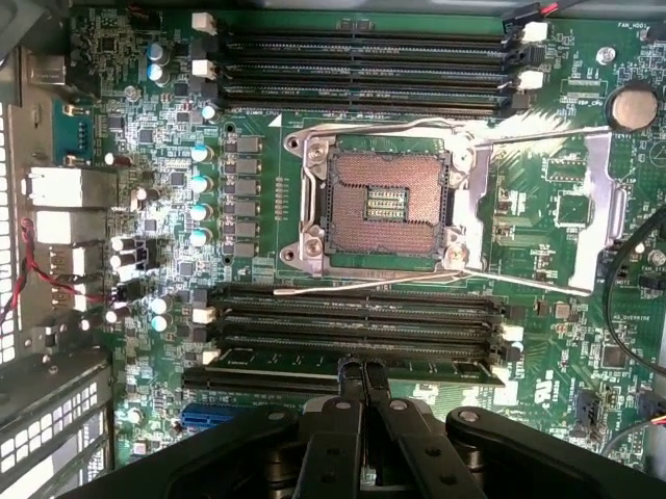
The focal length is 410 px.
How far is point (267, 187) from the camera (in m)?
0.206
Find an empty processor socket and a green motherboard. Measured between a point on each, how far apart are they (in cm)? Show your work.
Empty processor socket: pixel (385, 203), depth: about 20.3 cm
Green motherboard: pixel (562, 208), depth: about 20.0 cm
Difference in the image plane: about 8.7 cm
Depth difference = 20.3 - 20.0 = 0.3 cm
Distance = sqrt(difference in the image plane^2 + depth difference^2) = sqrt(8.7^2 + 0.3^2) = 8.7 cm
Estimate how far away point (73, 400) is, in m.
0.191
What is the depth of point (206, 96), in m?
0.185
